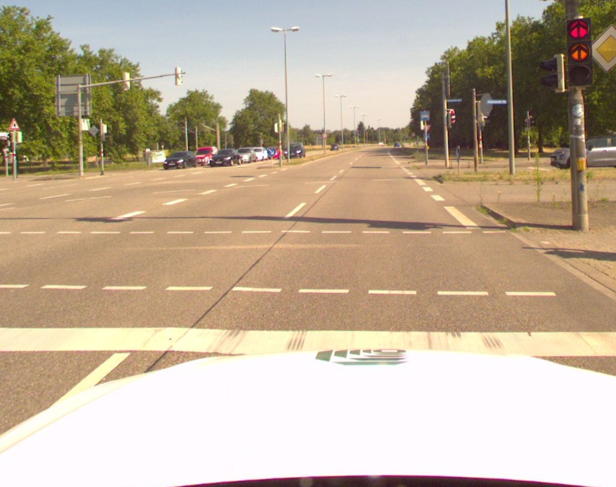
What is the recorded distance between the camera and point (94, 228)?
11.0m

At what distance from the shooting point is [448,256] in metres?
7.39

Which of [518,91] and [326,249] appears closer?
[326,249]

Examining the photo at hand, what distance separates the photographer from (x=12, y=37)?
55.8 meters

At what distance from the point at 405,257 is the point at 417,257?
16 centimetres

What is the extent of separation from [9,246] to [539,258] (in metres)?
7.91

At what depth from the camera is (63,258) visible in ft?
26.9

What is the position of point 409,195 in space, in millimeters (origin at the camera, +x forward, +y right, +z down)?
(16004, 3019, -1372)

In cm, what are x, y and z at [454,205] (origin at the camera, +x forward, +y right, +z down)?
(1326, 361, -89)

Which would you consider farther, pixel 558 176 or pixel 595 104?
pixel 595 104

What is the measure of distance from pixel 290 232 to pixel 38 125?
5039 cm

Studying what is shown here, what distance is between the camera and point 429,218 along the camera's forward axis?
1121cm

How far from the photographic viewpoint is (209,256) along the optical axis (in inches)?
309

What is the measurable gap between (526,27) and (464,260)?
48.5 meters

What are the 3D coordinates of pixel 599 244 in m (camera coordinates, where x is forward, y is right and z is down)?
(7.91, 4.28, 0.03)

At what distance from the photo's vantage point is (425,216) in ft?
37.7

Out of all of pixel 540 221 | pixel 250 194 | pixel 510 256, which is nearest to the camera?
pixel 510 256

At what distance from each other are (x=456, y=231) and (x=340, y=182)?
1218 centimetres

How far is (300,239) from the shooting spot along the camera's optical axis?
9.03m

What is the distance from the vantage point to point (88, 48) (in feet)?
214

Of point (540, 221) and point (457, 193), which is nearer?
point (540, 221)

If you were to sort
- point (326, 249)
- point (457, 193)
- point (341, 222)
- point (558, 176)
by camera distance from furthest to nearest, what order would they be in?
1. point (558, 176)
2. point (457, 193)
3. point (341, 222)
4. point (326, 249)

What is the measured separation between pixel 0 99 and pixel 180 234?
1895 inches
